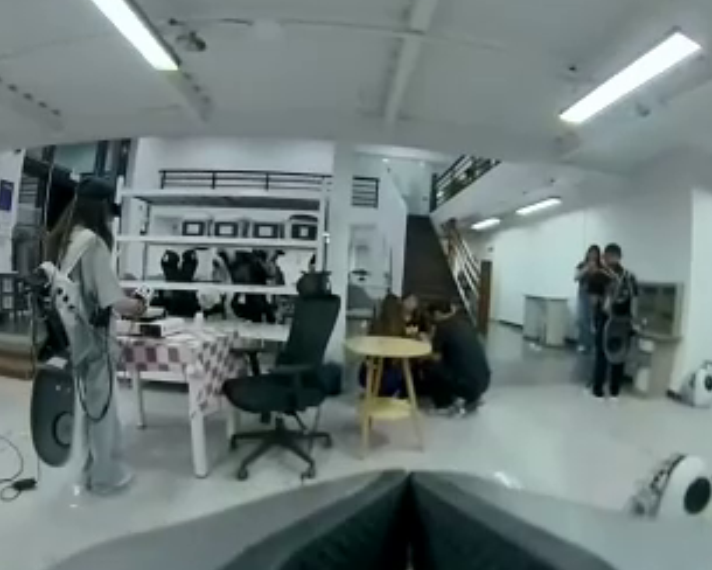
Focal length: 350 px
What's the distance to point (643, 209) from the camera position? approx. 3.36 m
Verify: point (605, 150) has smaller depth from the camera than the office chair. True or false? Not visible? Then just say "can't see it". false
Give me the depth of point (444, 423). approx. 2.61 m
